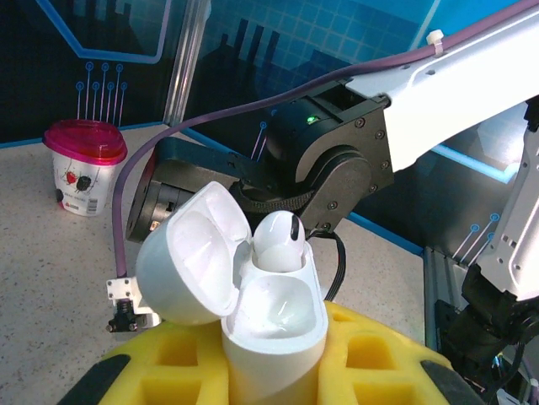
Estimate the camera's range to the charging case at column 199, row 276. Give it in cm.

The charging case at column 199, row 276 sits about 6.0 cm away.

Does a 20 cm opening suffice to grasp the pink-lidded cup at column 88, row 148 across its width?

yes

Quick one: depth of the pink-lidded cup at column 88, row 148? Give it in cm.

I'd estimate 39.7 cm.

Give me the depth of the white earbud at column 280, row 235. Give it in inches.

Approximately 3.5 in.

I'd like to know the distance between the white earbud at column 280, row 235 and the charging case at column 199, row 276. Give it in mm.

My estimate is 33 mm.

